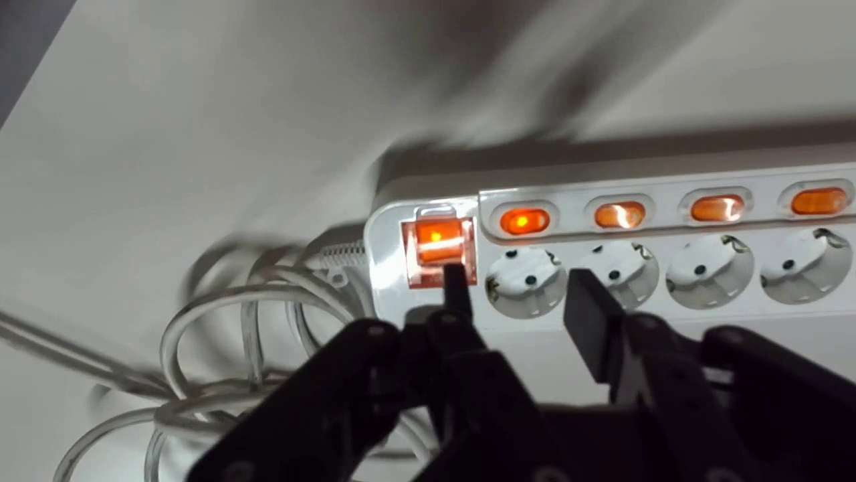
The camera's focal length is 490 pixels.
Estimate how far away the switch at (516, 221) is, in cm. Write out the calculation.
True size ≈ 2.3 cm
Edge pixels: (499, 221), (550, 221)
Size in the image = 550 − 499 = 51 px
Depth = focal length × true size ÷ size in the image = 490 × 2.3 ÷ 51 = 22.1 cm
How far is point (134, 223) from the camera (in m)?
0.273
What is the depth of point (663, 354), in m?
0.105
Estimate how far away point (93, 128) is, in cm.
25.2
